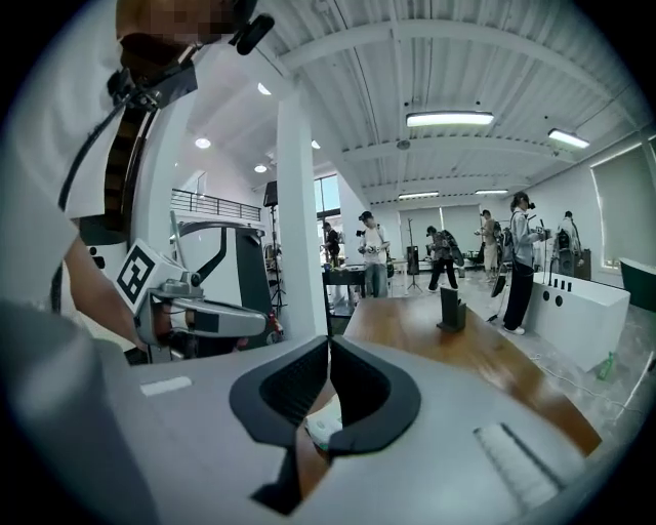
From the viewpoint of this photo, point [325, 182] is 618.3 centimeters away.
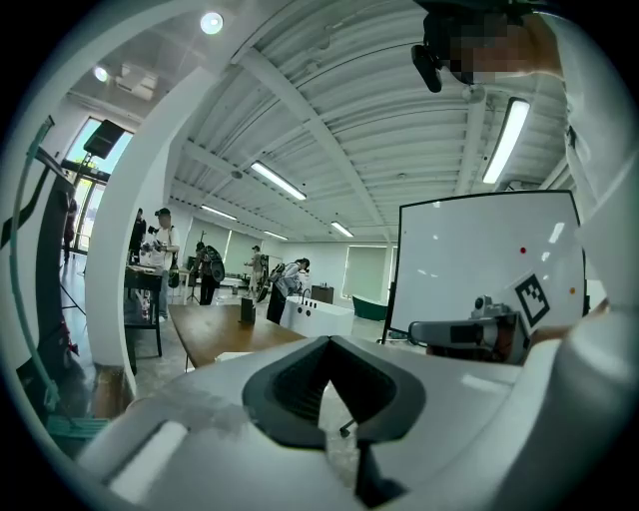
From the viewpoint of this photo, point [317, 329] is 236.1 centimeters away.
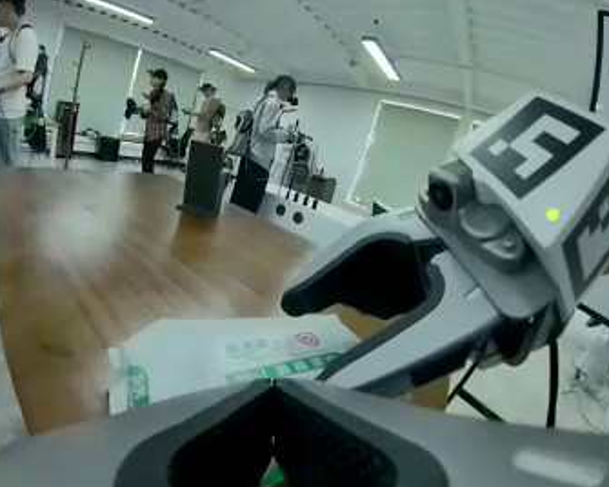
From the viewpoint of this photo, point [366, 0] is 239.9 centimeters away.
